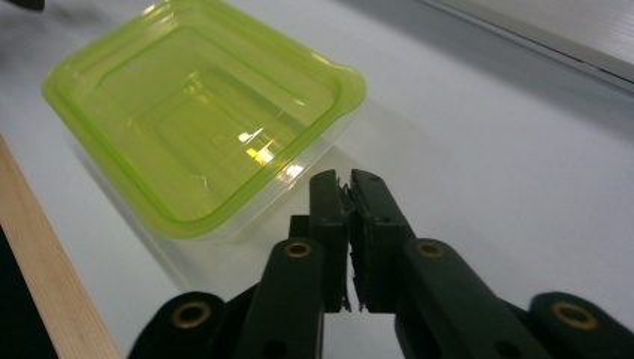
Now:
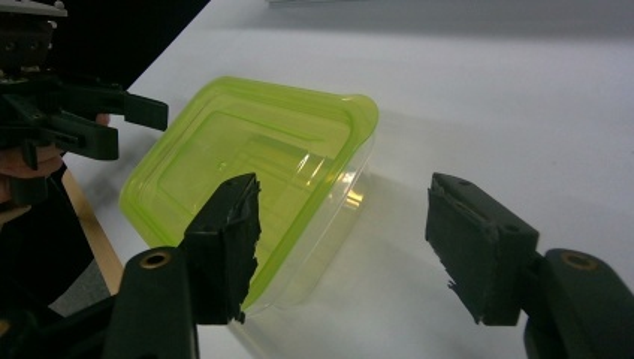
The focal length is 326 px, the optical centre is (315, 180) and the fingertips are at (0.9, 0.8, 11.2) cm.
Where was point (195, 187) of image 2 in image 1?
[149, 99]
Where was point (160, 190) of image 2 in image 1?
[101, 89]
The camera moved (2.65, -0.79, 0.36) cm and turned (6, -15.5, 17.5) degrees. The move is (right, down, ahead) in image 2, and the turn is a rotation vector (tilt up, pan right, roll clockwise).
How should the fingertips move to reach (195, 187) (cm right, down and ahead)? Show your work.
In image 1: (149, 99)
Lens distortion: small
With the camera's turn undone = (149, 99) rotated by (-6, 15.5, -17.5) degrees = (240, 175)
Shift in x = 240 − 195 = 45 px
Pixels from centre = 240 − 315 = -75 px
Depth = (focal length × move right − pixels from centre × move ahead) / shift = (326 × 2.65 − (-75) × 0.36) / 45 = (863.9 − (-27)) / 45 = 890.9 / 45 = 19.8 cm
Right of the camera = (x − centre x) × depth / focal length = (195 − 315) × 19.8 / 326 = -7.3 cm
Down from the camera = (y − centre y) × depth / focal length = (187 − 180) × 19.8 / 326 = 0.4 cm
From the fingertips = (right, down, depth) − fingertips = (-7.3, 0.4, 19.8) − (0.9, 0.8, 11.2) = (-8.2, -0.4, 8.6) cm
If I closed now, would that point be between the fingertips? no
